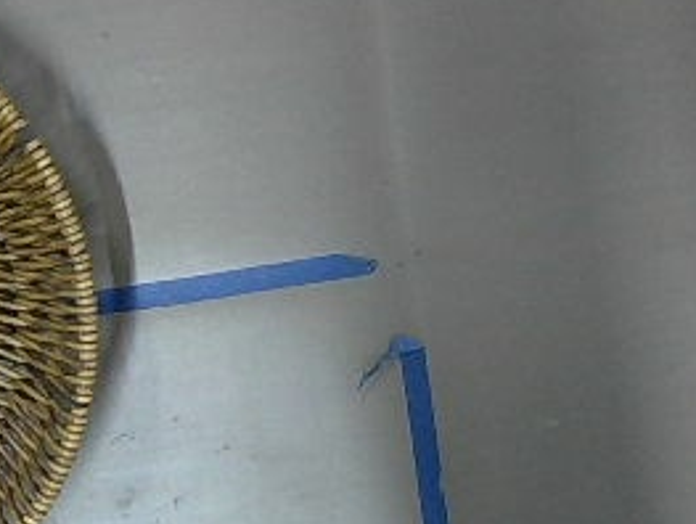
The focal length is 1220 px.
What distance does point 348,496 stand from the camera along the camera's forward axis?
0.48 meters

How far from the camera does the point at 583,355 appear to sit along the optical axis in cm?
47.7

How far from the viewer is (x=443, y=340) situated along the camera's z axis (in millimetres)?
474

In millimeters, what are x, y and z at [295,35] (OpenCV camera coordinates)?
(-20, -86, 461)

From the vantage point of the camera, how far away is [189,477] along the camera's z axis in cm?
47.7

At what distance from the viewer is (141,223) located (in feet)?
1.53

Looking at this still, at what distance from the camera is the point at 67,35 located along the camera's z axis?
458 millimetres

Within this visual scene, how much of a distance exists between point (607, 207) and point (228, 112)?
14.9 centimetres

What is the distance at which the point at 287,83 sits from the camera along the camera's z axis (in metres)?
0.46

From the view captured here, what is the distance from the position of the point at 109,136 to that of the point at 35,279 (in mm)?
61

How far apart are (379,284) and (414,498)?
85 millimetres

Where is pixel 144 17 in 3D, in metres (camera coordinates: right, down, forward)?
(-0.077, -0.092, 0.458)

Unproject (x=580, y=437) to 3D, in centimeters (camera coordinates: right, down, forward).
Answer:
(9.0, 6.8, 48.0)

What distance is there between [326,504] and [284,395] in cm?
4.6

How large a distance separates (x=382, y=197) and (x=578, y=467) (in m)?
0.13

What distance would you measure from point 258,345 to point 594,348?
5.11 inches

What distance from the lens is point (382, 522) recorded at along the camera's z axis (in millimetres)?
481

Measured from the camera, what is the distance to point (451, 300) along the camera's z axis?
47.3 centimetres
